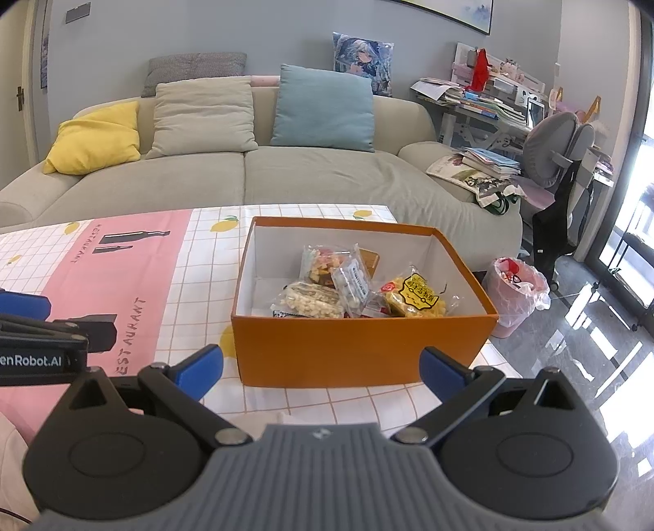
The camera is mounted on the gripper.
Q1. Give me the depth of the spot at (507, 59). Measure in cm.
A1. That's 129.1 centimeters.

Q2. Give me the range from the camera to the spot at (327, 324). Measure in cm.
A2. The spot at (327, 324) sits about 28.9 centimeters away.

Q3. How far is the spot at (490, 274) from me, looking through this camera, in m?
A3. Around 0.966 meters.

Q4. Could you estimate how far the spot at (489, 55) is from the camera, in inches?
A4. Roughly 52.5 inches from the viewpoint.

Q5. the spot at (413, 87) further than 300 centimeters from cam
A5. no

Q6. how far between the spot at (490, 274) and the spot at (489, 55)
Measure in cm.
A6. approx 150.4 centimeters

